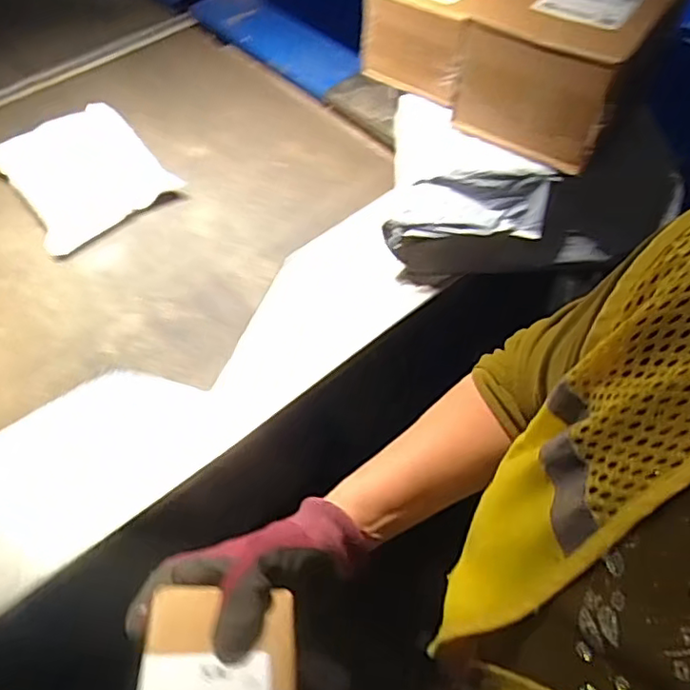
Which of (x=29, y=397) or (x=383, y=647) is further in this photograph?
(x=383, y=647)

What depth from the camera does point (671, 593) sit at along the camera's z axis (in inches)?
9.71

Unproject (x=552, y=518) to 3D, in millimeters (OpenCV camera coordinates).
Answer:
(98, 81, 296)

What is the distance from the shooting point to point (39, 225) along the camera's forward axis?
0.762 meters

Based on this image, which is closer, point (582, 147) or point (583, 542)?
point (583, 542)

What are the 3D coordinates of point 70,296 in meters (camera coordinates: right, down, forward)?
(-0.324, -0.058, 0.709)

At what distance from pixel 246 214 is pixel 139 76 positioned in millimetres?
362

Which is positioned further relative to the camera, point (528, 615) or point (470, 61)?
point (470, 61)

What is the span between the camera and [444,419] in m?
0.474

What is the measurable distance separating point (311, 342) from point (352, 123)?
39.5 centimetres

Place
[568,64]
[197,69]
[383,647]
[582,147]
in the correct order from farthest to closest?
[383,647], [197,69], [582,147], [568,64]

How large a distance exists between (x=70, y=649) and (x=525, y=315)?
21.26 inches

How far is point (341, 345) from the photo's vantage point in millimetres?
649

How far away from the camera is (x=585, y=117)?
51.8 cm

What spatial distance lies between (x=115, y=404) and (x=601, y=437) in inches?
18.73

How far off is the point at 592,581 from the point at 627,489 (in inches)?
1.76

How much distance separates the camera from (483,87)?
0.551 m

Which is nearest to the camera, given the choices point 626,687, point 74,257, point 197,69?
point 626,687

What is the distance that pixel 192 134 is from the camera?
2.855 ft

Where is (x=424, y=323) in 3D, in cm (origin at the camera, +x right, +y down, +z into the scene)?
(8.5, -2.4, 65.2)

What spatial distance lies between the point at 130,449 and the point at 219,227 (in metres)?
0.314

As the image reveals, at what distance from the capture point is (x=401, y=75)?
25.08 inches

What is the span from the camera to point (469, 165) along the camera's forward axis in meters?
0.613
